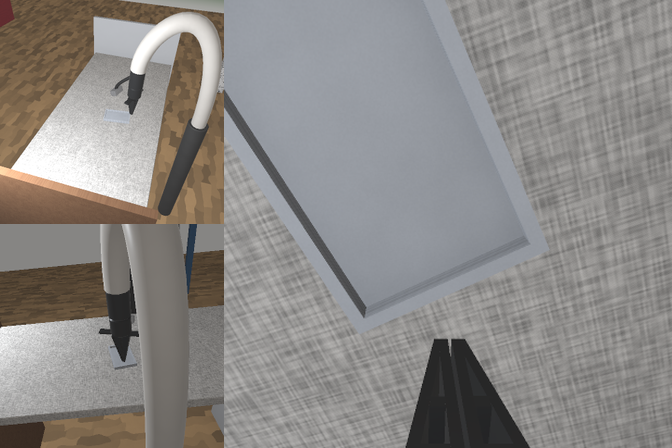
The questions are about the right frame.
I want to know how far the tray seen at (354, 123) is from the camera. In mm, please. 111
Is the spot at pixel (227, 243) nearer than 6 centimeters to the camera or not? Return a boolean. false
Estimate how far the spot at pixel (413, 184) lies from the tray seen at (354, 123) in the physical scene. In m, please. 0.03
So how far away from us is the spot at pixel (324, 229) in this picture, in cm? 12
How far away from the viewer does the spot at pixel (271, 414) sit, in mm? 152
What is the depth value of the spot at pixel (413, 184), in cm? 12
